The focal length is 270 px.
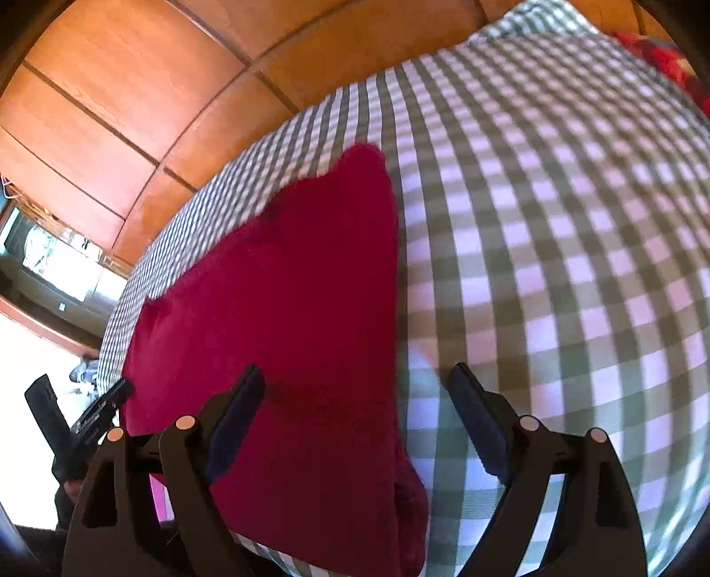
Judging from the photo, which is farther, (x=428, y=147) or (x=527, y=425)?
(x=428, y=147)

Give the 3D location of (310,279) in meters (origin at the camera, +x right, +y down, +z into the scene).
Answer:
(-0.027, -0.014, 0.191)

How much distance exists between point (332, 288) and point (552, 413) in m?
0.15

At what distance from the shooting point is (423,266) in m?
0.17

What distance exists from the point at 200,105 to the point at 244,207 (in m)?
0.30

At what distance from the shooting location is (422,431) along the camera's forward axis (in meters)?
0.13

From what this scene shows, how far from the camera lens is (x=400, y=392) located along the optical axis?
0.15 meters

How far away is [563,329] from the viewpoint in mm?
112

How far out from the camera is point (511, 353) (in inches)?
4.86

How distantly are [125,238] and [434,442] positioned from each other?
1190 millimetres

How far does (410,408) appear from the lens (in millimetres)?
139

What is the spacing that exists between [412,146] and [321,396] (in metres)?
0.23

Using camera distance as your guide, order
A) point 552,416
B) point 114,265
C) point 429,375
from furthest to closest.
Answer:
point 114,265 → point 429,375 → point 552,416

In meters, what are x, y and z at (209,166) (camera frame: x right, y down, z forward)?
(-0.333, -0.319, 0.535)

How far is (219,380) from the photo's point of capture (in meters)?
0.20

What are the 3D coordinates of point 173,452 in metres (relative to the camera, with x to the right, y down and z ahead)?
(-0.050, 0.044, 0.057)

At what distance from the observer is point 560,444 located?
0.184ft

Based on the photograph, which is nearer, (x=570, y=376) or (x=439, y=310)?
(x=570, y=376)

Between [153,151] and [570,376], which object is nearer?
[570,376]

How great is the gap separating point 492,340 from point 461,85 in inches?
11.26

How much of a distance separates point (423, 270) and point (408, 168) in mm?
104

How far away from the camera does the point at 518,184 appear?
0.15m

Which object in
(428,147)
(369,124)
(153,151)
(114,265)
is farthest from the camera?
(114,265)
